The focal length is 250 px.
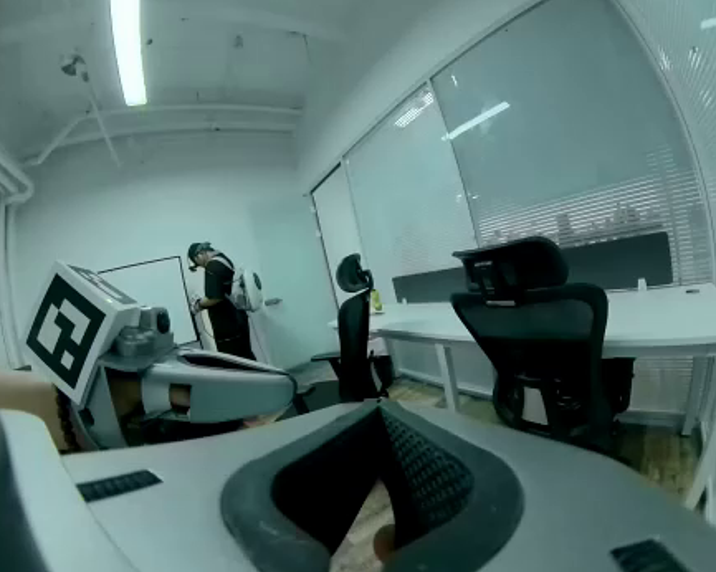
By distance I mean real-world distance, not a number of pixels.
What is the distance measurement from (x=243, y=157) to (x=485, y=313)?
357.5cm

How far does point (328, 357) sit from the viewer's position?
1.65 meters

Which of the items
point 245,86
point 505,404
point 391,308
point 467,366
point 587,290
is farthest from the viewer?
point 245,86

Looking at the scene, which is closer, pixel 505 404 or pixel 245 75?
pixel 505 404

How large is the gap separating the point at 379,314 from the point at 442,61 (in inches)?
77.16

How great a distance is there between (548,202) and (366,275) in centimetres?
105.7

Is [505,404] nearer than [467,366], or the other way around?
[505,404]

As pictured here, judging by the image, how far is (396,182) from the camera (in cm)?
197.7

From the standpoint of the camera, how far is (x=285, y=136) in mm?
3345

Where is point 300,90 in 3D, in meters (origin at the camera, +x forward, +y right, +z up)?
(2.713, -0.798, 2.531)

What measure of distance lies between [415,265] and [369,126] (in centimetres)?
132.6

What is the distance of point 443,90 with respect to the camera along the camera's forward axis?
1.39 meters

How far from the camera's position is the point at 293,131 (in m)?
3.31

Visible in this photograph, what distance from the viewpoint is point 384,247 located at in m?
2.27

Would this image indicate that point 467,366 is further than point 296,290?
No

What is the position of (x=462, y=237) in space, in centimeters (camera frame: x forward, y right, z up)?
(158.2, 70.3, 33.0)

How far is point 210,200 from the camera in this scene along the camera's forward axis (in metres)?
2.88

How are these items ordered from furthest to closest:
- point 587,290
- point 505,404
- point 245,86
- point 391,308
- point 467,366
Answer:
1. point 245,86
2. point 391,308
3. point 467,366
4. point 505,404
5. point 587,290

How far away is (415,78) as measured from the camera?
153.7 centimetres

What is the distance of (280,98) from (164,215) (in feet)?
6.89

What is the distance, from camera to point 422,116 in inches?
62.57

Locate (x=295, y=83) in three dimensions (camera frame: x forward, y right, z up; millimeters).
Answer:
(2580, -836, 2526)

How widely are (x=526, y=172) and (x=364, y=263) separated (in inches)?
68.61
